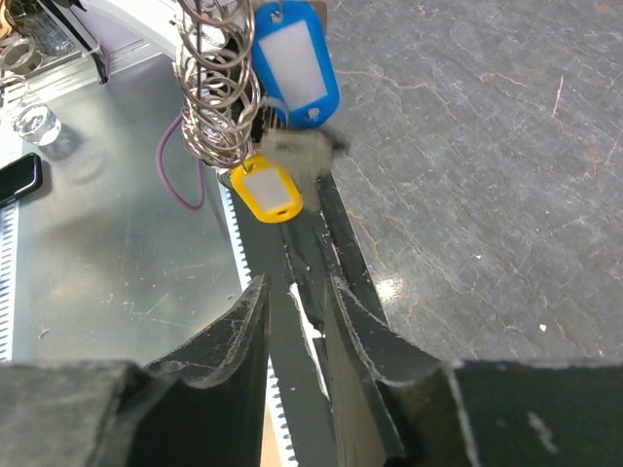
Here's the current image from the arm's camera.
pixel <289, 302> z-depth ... 0.508 m
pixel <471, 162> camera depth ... 0.538 m
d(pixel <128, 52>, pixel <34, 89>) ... 0.203 m
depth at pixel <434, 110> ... 0.582 m
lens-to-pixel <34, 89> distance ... 0.792 m
